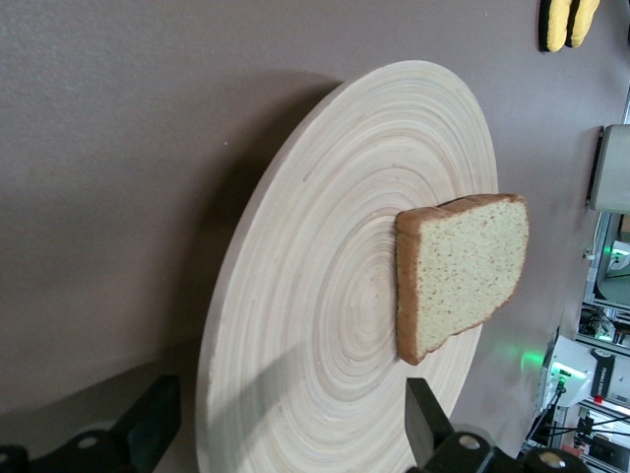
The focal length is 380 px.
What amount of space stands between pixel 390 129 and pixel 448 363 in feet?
0.719

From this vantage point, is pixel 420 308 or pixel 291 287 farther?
pixel 420 308

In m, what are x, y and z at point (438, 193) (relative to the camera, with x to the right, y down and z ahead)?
(0.089, -0.035, 0.282)

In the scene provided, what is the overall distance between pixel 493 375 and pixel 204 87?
635 millimetres

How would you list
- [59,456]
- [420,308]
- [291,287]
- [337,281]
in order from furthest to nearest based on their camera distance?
[420,308]
[337,281]
[291,287]
[59,456]

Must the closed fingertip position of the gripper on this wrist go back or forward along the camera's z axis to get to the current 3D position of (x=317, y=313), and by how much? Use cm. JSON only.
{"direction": "forward", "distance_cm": 4.5}

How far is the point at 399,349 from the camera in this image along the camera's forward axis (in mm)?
289

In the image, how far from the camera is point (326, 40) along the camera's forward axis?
195 mm

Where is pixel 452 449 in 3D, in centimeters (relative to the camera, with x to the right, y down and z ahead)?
(3.6, 5.6, 10.1)

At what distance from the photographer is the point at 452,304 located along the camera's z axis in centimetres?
28.9

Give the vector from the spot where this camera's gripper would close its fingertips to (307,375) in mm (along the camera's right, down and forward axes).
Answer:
(5, 12, 45)

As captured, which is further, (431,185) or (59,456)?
(431,185)

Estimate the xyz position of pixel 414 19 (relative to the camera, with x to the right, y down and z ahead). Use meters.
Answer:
(0.065, -0.149, 0.254)

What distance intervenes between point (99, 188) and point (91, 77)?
0.035 meters

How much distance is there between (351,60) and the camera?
213 mm

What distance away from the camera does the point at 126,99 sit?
0.128 metres

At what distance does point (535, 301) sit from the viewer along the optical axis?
30.75 inches

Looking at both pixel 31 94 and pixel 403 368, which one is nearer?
pixel 31 94

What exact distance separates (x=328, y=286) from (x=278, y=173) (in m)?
0.094

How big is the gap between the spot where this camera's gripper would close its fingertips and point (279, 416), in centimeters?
3.5

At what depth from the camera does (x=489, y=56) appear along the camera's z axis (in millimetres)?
363

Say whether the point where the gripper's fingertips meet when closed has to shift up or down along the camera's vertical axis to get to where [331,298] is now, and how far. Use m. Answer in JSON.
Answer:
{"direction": "up", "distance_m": 0.030}

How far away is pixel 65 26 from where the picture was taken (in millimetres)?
112

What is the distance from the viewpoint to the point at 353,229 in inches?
8.68

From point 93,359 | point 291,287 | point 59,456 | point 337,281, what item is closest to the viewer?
point 59,456

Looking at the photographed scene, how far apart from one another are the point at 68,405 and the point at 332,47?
0.645 feet

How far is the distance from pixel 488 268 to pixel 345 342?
14.4 cm
